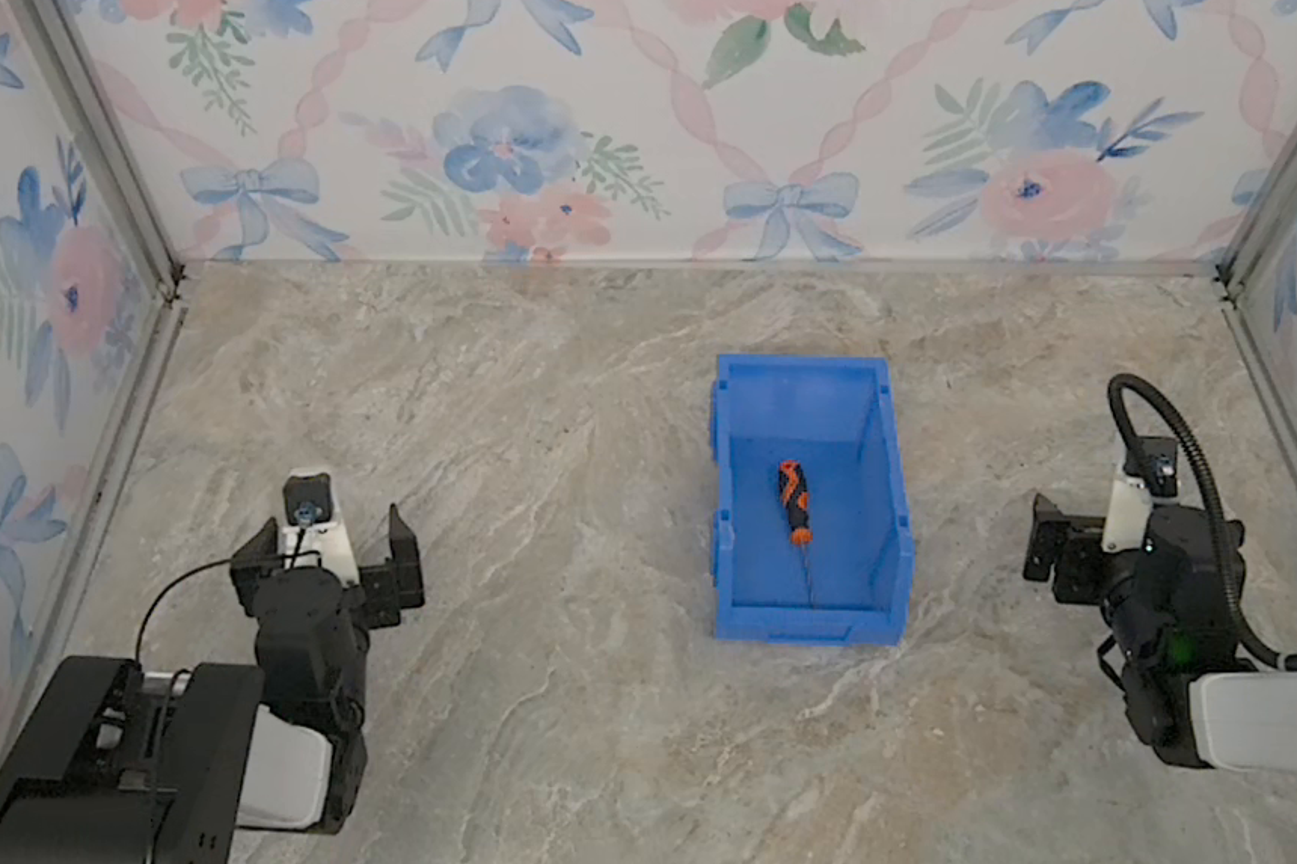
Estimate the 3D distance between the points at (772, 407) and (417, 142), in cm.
44.7
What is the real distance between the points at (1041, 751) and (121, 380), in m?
0.96
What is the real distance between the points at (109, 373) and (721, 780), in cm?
75.1
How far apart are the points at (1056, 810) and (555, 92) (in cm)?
76.4
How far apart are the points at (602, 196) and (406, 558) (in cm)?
48.6
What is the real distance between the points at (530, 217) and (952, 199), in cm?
45.0
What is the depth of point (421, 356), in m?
1.15
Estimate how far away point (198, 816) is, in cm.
47.4
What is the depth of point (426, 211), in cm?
120.6
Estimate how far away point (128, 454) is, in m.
1.09
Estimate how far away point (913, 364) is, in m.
1.15
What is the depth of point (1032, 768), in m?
0.89
